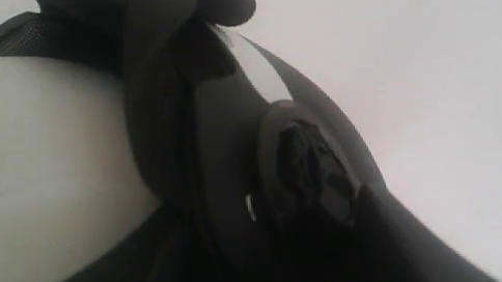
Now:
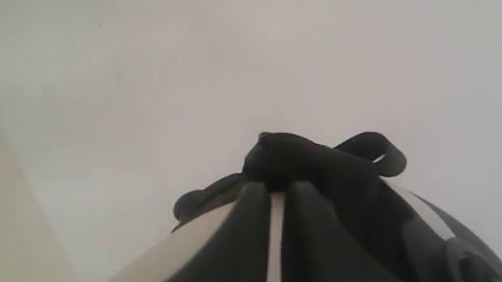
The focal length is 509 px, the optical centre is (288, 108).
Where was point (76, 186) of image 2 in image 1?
out of view
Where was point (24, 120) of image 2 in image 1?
out of view
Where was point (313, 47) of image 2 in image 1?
out of view
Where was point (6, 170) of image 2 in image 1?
out of view
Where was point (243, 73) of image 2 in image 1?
out of view
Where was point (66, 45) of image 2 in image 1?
out of view
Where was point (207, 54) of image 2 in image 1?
out of view
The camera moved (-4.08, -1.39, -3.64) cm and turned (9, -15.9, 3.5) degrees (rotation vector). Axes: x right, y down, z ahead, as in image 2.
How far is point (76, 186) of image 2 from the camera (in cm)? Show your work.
Match in image 1: out of view, so can't triangulate
Estimated depth ≈ 66.9 cm
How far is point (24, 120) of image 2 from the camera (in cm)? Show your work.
Match in image 1: out of view, so can't triangulate
Estimated depth ≈ 60.9 cm
